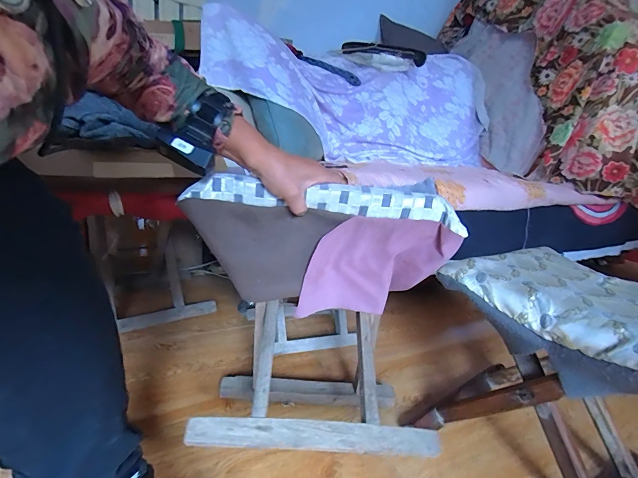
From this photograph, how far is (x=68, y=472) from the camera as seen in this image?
0.982 feet

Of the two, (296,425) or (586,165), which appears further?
(586,165)

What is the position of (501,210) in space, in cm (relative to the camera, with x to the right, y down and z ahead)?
(59.0, -9.4, 109.6)

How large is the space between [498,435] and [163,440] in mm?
566

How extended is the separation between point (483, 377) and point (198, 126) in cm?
71.6

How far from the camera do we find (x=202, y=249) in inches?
43.90

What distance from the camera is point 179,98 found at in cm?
40.1

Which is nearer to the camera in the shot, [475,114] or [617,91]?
[617,91]

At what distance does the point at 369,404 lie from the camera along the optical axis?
457 mm

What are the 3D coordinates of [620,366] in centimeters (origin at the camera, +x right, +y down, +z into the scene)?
(31.1, 13.2, 35.0)

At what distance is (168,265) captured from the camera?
90.2 cm

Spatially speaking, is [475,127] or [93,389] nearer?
[93,389]

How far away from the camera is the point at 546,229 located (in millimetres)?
1272

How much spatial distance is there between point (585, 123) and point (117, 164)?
5.059 feet

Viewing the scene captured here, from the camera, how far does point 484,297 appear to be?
1.508ft

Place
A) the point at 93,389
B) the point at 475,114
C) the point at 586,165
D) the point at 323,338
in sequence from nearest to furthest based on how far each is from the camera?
the point at 93,389 < the point at 323,338 < the point at 586,165 < the point at 475,114

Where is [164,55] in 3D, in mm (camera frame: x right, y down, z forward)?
(-177, -209, 386)

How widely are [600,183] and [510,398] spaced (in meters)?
1.212

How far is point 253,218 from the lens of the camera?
47.9 cm

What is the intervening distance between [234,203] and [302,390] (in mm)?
365

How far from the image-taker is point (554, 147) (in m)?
1.254

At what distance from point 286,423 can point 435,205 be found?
355mm

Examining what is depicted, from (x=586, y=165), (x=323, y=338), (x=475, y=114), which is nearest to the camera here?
(x=323, y=338)
